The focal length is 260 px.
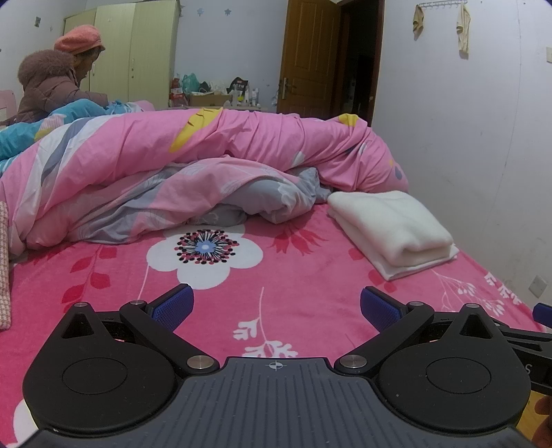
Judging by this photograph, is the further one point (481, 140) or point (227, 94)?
point (227, 94)

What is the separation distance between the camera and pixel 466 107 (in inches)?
42.01

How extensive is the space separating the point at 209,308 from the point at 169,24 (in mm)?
2240

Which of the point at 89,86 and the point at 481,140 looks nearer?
the point at 481,140

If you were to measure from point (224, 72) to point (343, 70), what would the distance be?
1.279 metres

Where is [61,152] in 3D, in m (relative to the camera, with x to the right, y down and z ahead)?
(-0.459, -0.161, 0.392)

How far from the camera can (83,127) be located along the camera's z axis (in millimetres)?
435

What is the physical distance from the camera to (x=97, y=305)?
36.0cm

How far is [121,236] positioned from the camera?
20.32 inches

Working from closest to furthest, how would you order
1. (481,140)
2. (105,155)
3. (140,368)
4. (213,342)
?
1. (140,368)
2. (213,342)
3. (105,155)
4. (481,140)

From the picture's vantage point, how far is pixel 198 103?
1982mm

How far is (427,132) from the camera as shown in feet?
4.607

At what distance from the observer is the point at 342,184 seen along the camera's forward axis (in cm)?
80.0

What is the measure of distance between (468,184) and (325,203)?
101.1 centimetres

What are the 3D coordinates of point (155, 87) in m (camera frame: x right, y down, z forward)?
(-0.994, -1.156, 1.731)

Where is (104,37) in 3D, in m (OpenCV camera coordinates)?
(-1.406, -1.550, 1.305)

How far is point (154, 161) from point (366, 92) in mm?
2349

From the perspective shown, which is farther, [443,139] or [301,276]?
[443,139]

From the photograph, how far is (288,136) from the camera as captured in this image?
0.692 m

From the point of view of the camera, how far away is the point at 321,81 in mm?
2324

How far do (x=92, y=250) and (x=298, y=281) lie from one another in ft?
1.523

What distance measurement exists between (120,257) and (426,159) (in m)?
1.712

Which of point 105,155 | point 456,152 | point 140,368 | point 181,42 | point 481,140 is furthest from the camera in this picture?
point 181,42
